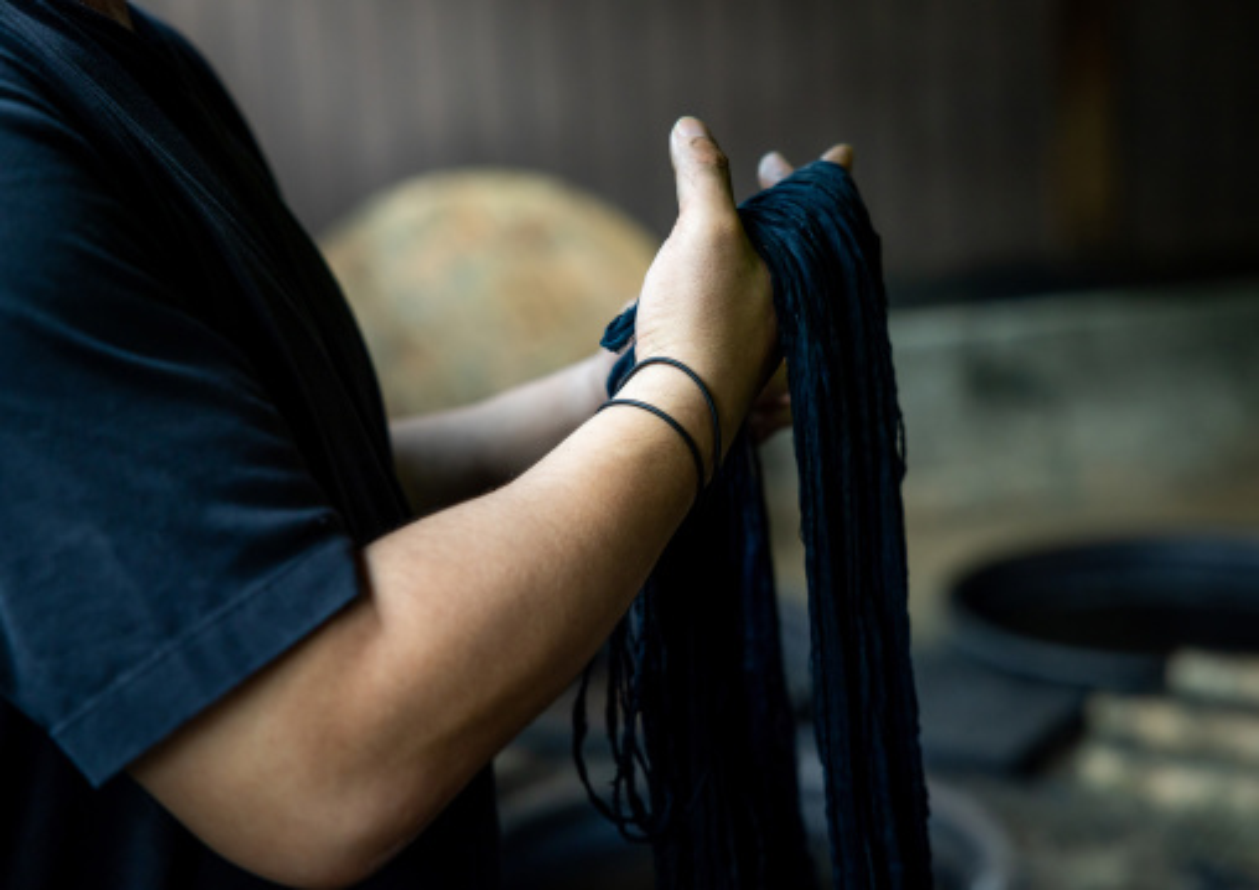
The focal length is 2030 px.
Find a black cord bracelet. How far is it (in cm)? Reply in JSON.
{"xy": [702, 392], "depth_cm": 100.1}
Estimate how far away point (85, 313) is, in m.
0.868
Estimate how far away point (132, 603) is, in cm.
86.8
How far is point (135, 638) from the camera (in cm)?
87.2
